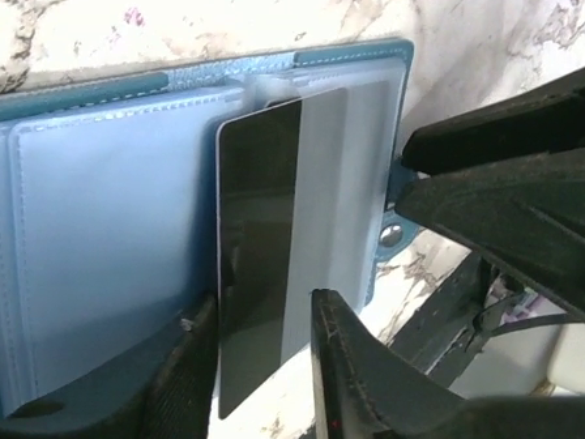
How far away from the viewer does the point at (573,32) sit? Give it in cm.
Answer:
Roughly 32.4 cm
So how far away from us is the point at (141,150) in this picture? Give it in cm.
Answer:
Roughly 11.2 cm
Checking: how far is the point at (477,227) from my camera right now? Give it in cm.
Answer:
Roughly 18.2 cm
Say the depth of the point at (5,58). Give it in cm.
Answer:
Roughly 9.7 cm
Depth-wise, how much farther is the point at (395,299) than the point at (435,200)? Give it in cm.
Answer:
Roughly 9.3 cm
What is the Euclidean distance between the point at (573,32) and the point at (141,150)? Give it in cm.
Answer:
Roughly 30.0 cm
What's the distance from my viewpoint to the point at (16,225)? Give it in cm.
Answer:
Roughly 9.8 cm
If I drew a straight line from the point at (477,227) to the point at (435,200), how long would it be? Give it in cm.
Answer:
Roughly 1.7 cm
